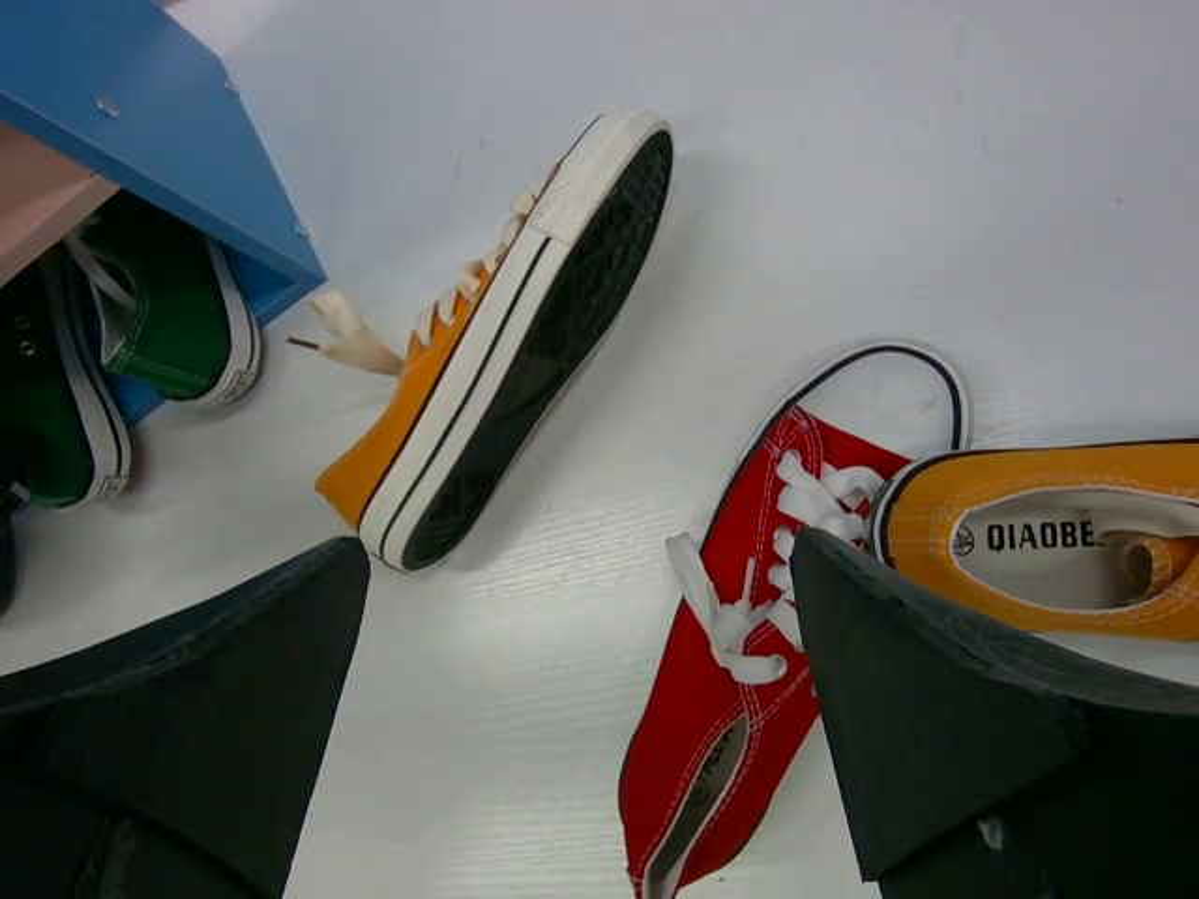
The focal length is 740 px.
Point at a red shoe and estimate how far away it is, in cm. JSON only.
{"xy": [731, 710], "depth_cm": 28.7}
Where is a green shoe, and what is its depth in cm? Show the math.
Pixel: (177, 319)
Edge pixels: (101, 331), (231, 273)
Size in the image = √((231 − 101)² + (331 − 273)²) = 142 px
Actual size ≈ 7.6 cm
Depth = focal length × actual size ÷ size in the image = 740 × 7.6 ÷ 142 = 39.6 cm
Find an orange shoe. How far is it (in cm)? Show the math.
Pixel: (501, 341)
Edge pixels: (332, 502), (600, 116)
Size in the image = √((600 − 332)² + (502 − 116)²) = 470 px
Actual size ≈ 21.9 cm
Depth = focal length × actual size ÷ size in the image = 740 × 21.9 ÷ 470 = 34.5 cm
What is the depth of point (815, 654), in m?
0.135
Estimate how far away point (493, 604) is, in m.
0.382
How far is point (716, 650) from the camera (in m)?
0.286
